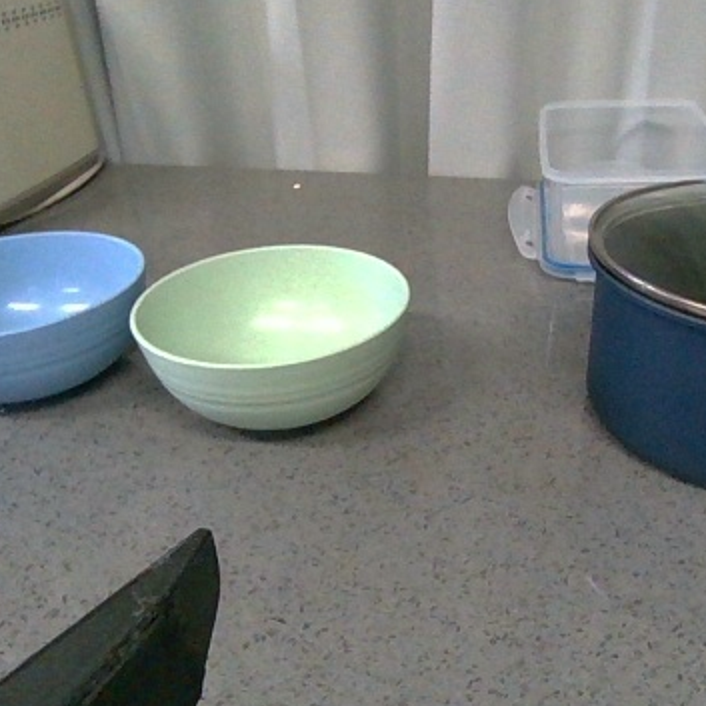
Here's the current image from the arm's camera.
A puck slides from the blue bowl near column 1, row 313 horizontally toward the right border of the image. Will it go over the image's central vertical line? Yes
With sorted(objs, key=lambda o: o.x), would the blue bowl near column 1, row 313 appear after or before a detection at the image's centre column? Before
